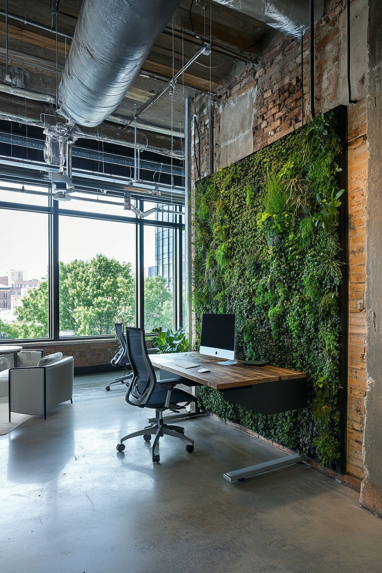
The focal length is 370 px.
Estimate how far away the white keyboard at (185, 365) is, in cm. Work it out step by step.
Edges: (176, 362), (197, 367)
Actual size ≈ 21.3 cm
Size in pixels = sqrt((197 - 176)^2 + (367 - 362)^2) = 22 px
Depth = focal length * actual size / size in pixels = 370 * 21.3 / 22 = 358.2 cm
